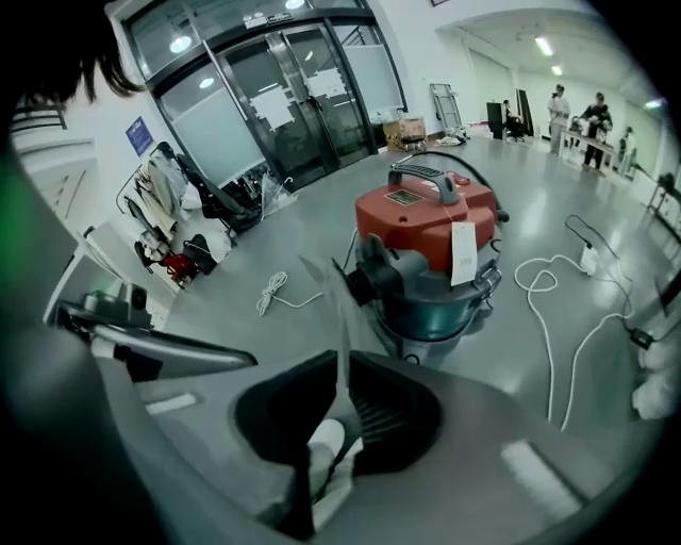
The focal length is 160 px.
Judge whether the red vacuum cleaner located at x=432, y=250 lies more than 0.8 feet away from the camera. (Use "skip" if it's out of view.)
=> no
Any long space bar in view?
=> no
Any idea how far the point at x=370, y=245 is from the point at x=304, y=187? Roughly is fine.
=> 8 feet
